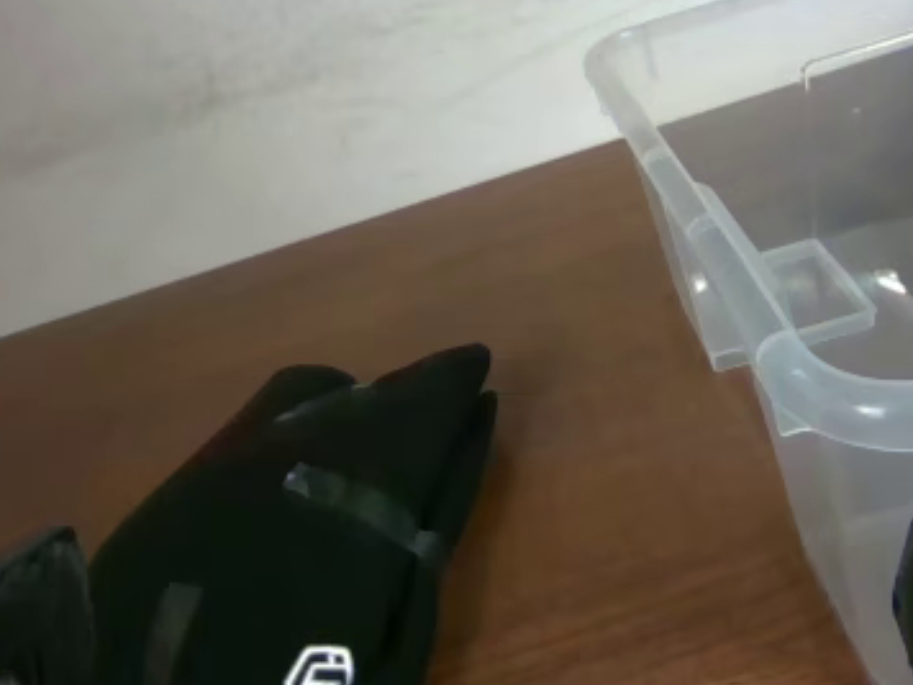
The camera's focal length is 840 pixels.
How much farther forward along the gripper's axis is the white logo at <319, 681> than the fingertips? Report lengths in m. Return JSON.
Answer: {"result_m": 0.096}
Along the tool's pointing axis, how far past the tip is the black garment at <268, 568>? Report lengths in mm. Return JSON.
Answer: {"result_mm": 130}
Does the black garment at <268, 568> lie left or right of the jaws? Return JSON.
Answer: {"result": "left"}
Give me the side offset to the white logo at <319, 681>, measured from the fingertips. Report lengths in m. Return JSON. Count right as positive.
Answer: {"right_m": -0.053}
